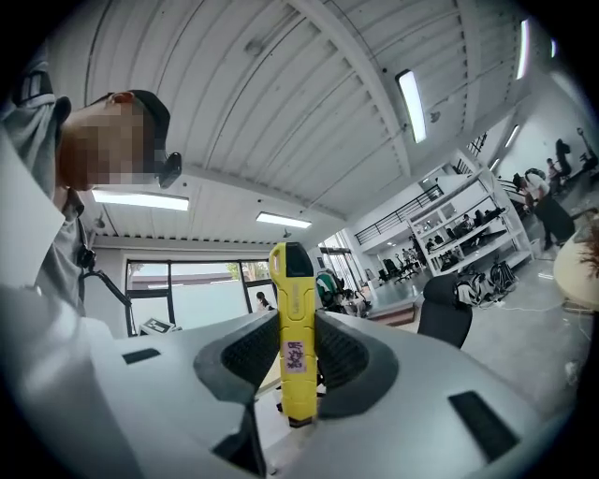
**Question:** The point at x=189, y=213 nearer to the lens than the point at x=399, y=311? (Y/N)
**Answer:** Y

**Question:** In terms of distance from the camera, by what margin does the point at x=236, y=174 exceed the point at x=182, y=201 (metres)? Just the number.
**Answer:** 0.37

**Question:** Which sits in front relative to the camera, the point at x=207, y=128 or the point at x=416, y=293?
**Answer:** point at x=207, y=128

